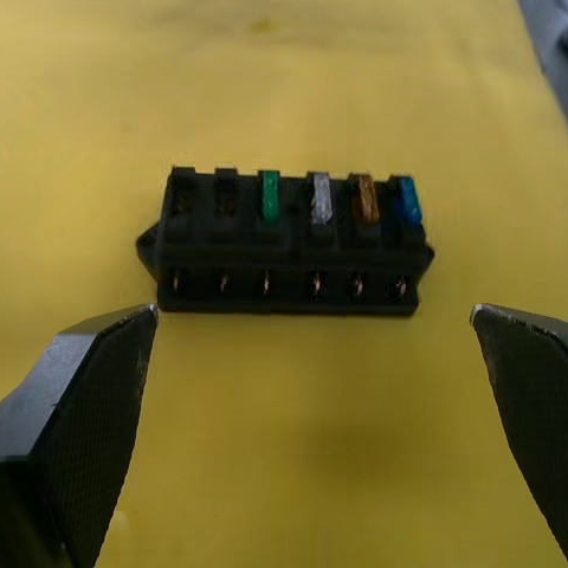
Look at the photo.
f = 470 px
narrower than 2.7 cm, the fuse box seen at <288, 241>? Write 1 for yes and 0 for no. 0
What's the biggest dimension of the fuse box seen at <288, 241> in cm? 10.5 cm
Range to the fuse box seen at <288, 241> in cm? 15.8 cm
